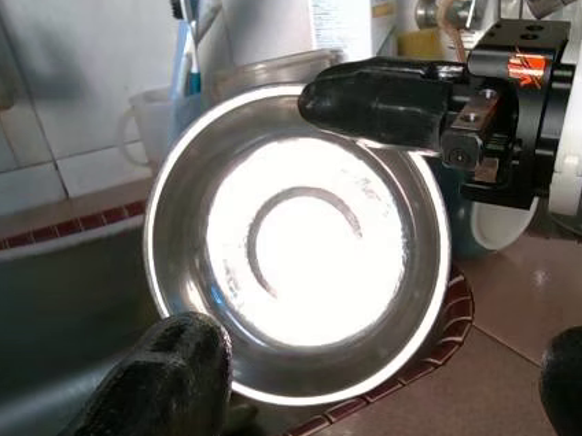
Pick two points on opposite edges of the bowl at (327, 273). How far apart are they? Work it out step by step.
Actual size ≈ 14.7 cm
Opposite edges: (159, 173), (427, 333)
Size in the image = √((427 - 159)² + (333 - 173)²) = 312 px
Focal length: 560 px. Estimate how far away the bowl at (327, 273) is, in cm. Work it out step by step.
Depth = focal length · actual size / size in the image = 560 · 14.7 / 312 = 26.4 cm
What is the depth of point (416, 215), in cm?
25.6
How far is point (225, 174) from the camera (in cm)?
27.7
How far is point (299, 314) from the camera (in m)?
0.29
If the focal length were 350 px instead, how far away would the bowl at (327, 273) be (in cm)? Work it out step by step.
Depth = focal length · actual size / size in the image = 350 · 14.7 / 312 = 16.5 cm
